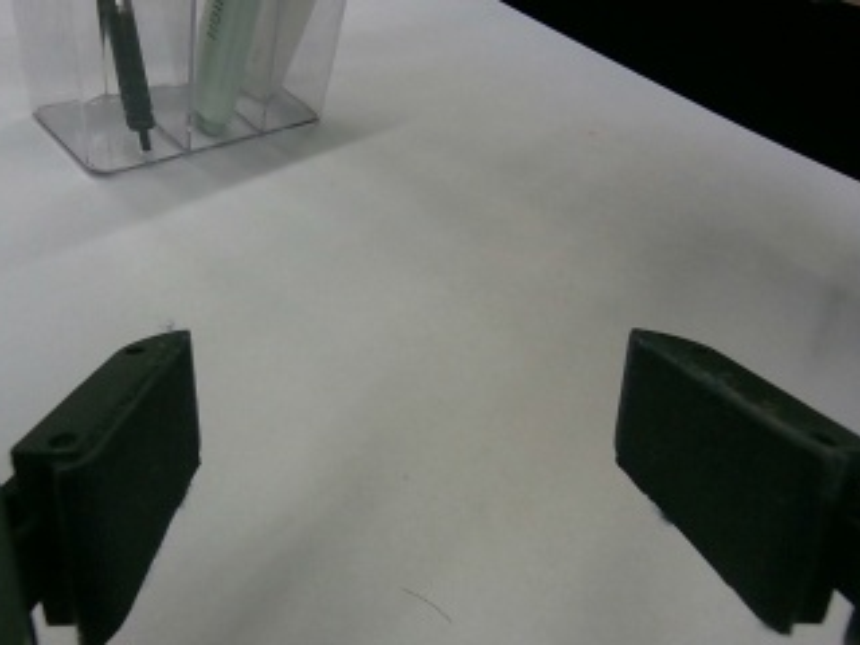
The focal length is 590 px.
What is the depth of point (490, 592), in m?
0.155
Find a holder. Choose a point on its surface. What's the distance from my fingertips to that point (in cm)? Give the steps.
Where the fingertips would meet: at (412, 361), depth: about 11.4 cm
Holder: at (95, 133), depth: about 22.0 cm
Forward = object depth - fingertip depth = 22.0 - 11.4 = 10.6 cm
Right of the fingertips: about -11.1 cm
Down from the fingertips: about -7.9 cm
Total distance = sqrt(forward^2 + right^2 + down^2) = sqrt(10.6^2 + (-11.1)^2 + (-7.9)^2) = 17.3 cm
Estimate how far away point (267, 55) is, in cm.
25.1
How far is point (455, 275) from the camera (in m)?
0.246
